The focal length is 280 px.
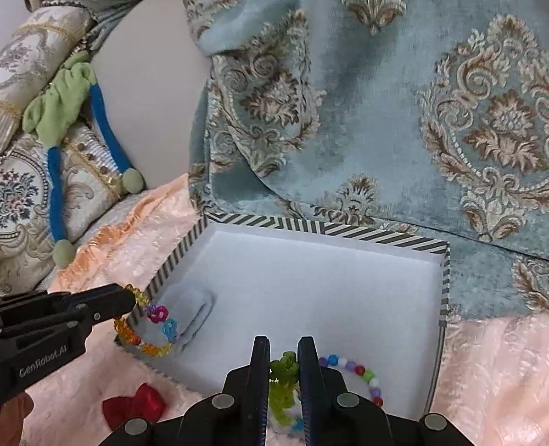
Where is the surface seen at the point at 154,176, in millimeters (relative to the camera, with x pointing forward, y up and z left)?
(734, 139, 329)

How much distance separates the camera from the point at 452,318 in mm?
230

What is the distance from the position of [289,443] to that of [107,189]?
0.763 m

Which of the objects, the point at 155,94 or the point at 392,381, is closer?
the point at 392,381

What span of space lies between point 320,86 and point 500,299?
307 millimetres

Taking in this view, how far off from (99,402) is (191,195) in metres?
0.351

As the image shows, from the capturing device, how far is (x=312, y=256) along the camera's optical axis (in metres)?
0.340

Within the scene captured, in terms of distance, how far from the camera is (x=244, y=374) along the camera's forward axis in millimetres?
83

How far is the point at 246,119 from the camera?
1.250 feet

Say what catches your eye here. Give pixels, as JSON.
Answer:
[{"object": "bracelet", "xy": [147, 330]}]

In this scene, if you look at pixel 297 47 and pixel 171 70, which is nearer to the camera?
pixel 297 47

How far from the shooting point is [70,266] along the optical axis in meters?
0.464

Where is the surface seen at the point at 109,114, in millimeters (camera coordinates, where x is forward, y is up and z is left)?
(682, 338, 472)

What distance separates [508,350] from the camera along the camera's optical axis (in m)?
0.183

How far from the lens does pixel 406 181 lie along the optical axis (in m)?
0.305

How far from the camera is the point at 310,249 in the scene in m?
0.349

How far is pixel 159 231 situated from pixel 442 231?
0.439 meters

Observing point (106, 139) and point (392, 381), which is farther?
point (106, 139)
